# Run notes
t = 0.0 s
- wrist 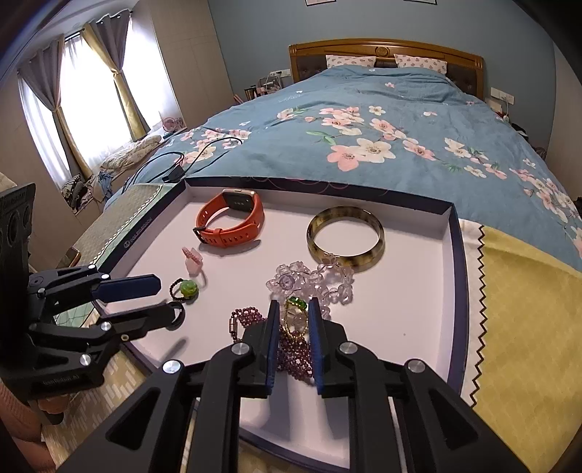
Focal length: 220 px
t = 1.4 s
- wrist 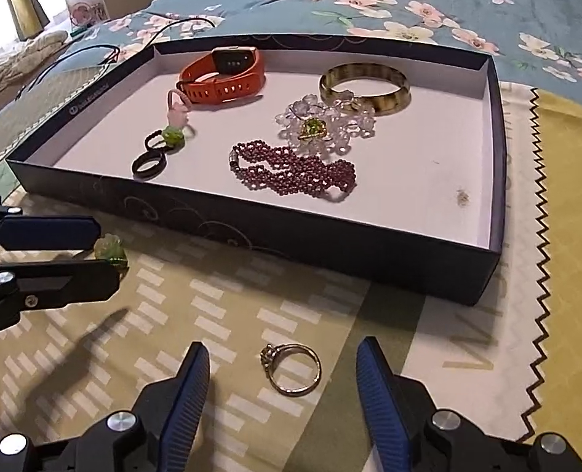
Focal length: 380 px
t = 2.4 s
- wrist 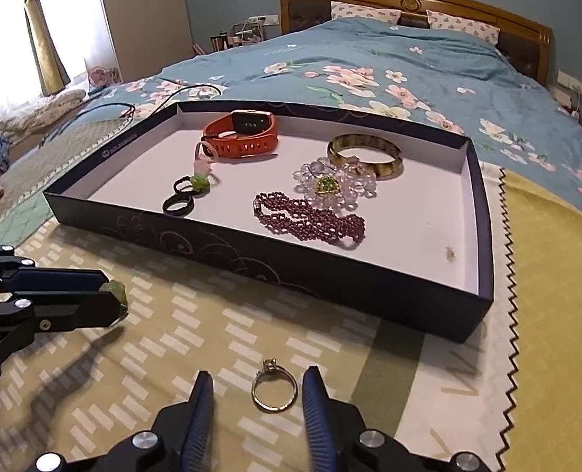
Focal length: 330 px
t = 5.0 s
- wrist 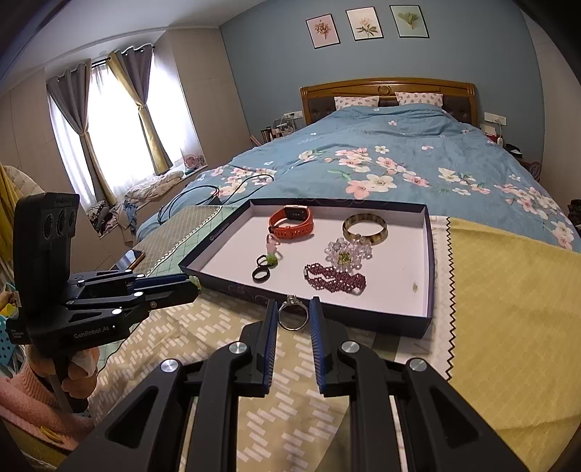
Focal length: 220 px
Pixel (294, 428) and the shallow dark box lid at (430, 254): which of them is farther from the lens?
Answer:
The shallow dark box lid at (430, 254) is the more distant one.
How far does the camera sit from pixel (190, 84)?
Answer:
Its depth is about 70.2 inches.
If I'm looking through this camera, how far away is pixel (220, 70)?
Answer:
Roughly 79.6 inches.
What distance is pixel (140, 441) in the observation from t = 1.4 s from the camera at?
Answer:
Pixel (140, 441) in the observation from t = 1.4 s sits about 2.8 inches away.
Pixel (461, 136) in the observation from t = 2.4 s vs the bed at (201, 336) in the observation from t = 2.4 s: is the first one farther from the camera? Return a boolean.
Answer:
True
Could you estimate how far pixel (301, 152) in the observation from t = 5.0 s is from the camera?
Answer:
Roughly 38.0 inches.
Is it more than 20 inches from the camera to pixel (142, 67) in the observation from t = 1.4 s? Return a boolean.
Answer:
False
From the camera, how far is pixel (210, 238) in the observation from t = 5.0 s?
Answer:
The depth is 12.7 inches.
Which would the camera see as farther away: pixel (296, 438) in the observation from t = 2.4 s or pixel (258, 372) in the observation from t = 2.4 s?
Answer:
My answer is pixel (258, 372) in the observation from t = 2.4 s.
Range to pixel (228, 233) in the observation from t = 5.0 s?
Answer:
14.0 inches from the camera.
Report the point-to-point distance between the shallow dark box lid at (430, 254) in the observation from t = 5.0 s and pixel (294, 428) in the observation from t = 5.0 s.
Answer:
Estimated: 8.1 inches.
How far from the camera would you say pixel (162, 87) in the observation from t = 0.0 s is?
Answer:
Depth: 62.7 inches.
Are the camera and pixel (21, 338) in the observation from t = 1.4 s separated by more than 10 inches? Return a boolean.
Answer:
False
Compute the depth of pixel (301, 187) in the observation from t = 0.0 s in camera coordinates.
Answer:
Approximately 7.8 inches.
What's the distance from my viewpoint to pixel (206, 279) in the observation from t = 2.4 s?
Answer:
About 6.5 inches.
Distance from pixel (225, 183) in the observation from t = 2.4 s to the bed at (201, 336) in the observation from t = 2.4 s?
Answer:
About 5.1 inches, straight-line.
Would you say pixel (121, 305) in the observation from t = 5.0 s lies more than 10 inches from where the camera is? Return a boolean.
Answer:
False
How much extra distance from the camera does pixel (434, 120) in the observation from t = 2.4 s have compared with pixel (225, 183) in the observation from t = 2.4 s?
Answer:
That's about 12.6 inches.
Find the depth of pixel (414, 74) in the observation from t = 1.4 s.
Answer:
It's about 9.7 inches away.
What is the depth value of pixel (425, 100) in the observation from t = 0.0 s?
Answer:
34.4 inches, roughly.
